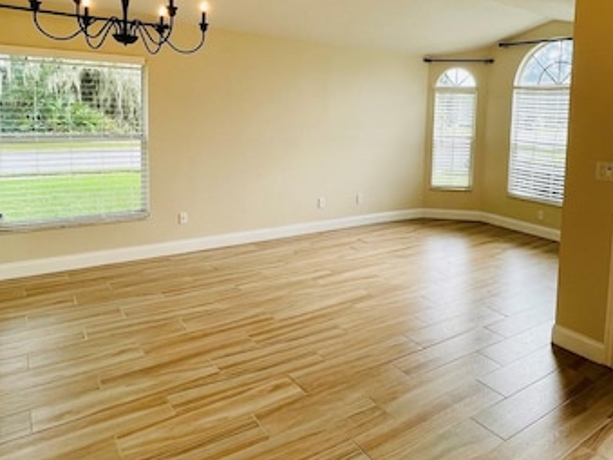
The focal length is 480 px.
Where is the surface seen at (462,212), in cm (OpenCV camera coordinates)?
(244, -29, 714)

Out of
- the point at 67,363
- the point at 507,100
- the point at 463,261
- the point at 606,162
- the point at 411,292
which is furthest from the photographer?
the point at 507,100

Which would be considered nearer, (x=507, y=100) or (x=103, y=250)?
(x=103, y=250)

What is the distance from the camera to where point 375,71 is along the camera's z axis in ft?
20.9

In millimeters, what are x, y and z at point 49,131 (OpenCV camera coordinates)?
(-2370, -978, 4792)

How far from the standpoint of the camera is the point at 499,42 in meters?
6.17

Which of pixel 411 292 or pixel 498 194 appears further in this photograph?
pixel 498 194

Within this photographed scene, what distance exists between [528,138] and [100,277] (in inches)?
212

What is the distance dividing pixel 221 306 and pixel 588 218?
2.91m

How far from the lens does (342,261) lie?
529 cm

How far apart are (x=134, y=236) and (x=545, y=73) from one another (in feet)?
17.8

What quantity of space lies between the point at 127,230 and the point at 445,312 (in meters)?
3.34

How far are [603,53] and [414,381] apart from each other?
2.40 m

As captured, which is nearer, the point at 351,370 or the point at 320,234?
the point at 351,370

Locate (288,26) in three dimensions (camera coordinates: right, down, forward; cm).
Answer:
(-19, -234, 523)

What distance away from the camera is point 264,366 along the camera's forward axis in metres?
3.28

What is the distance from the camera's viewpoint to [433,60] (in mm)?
6711

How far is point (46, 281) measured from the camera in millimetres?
4808

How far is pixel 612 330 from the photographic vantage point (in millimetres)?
2997

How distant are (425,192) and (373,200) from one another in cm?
98

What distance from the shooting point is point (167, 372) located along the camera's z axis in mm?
3284

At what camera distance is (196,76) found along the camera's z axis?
5210mm

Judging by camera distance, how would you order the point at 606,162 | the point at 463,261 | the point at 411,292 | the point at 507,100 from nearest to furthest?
the point at 606,162 < the point at 411,292 < the point at 463,261 < the point at 507,100
